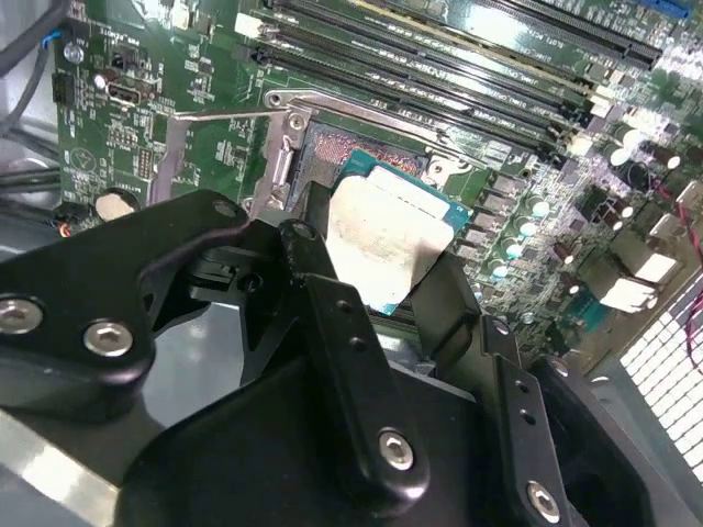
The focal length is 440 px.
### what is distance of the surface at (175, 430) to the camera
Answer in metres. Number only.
0.061

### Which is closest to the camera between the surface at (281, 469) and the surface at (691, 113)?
surface at (281, 469)

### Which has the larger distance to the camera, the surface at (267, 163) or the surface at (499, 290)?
surface at (499, 290)

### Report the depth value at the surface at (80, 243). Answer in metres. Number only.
0.076

